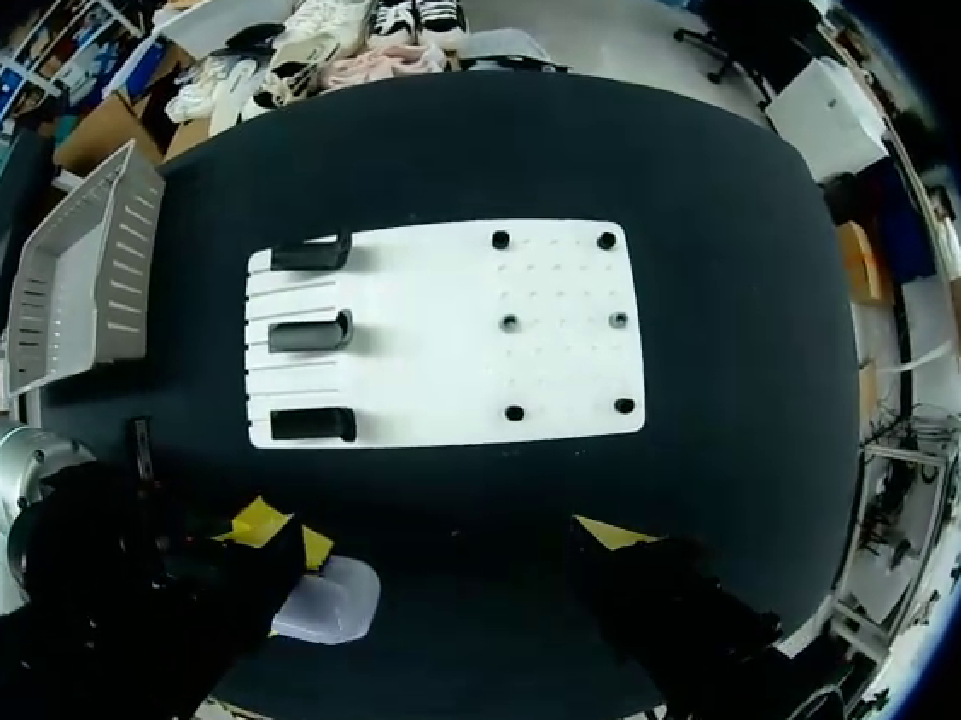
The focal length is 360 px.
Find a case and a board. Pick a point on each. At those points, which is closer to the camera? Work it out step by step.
Case: pixel (330, 601), depth ≈ 10.4 cm
Board: pixel (429, 287), depth ≈ 24.3 cm
Depths: 10.4 < 24.3
Closer: case
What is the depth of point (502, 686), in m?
0.250
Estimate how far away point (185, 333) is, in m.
0.272
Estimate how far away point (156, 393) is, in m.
0.276
